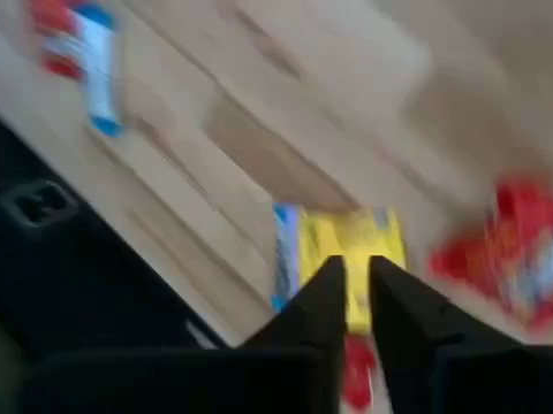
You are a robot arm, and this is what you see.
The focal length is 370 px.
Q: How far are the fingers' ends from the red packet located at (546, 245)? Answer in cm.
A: 9.9
